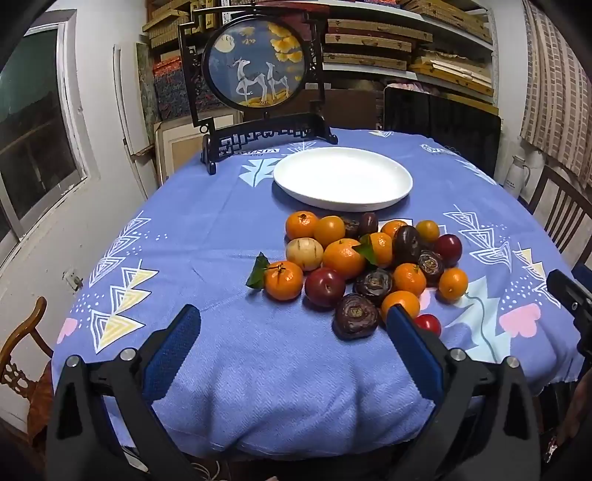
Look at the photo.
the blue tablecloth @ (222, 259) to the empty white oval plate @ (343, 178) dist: 28.7 centimetres
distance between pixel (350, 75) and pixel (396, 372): 155.7 centimetres
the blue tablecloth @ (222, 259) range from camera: 28.1 centimetres
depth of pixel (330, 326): 20.1 centimetres
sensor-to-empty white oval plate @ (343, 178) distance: 43.4 centimetres
